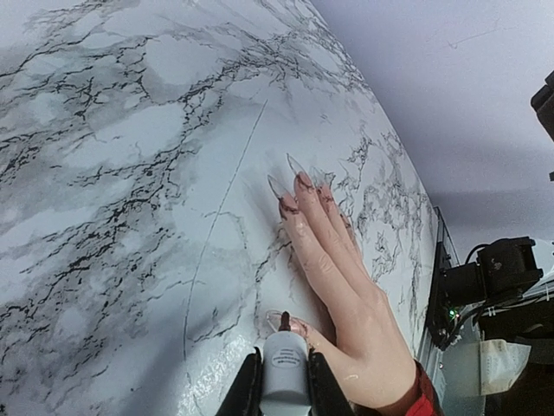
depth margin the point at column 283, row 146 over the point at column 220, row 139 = 4 cm
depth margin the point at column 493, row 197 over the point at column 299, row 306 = 32 cm
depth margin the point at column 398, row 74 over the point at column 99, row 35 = 36 cm
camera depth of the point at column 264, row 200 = 18 cm
